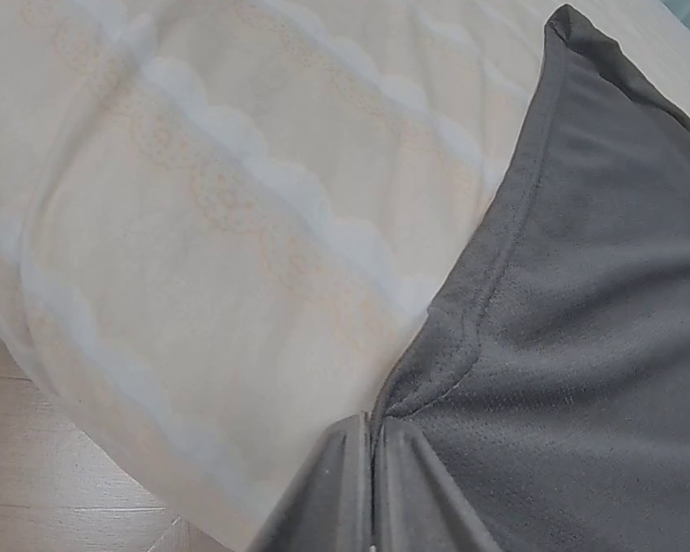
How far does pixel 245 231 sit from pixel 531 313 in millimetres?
97

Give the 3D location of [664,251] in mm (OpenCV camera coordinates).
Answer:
(160, -8, 179)

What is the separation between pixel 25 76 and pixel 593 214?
0.235 m

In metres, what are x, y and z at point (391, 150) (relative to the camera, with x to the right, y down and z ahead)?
(0.017, -0.047, 0.152)

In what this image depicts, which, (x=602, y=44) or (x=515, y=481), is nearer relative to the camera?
(x=515, y=481)

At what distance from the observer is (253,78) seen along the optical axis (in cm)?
14.2

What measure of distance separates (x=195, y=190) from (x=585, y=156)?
19.4cm

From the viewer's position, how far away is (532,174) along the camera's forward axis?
0.172m

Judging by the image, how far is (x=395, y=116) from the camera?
16.2 cm

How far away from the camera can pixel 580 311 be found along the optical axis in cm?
14.5

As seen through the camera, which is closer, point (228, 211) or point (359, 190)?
point (228, 211)

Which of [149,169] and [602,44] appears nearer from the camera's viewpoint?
[149,169]

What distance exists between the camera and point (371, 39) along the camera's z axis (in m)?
0.179

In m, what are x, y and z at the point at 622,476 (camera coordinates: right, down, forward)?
(0.094, 0.073, 0.124)

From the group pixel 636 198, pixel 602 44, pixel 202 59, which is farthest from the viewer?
pixel 602 44

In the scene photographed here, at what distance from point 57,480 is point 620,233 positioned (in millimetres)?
548

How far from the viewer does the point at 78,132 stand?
0.111 metres

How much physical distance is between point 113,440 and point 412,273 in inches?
4.73

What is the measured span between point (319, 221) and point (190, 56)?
7.8 centimetres

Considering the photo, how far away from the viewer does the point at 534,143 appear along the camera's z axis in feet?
0.608

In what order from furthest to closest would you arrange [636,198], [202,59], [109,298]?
1. [636,198]
2. [202,59]
3. [109,298]

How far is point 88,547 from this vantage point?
1.238 feet

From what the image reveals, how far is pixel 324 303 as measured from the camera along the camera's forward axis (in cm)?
12.1
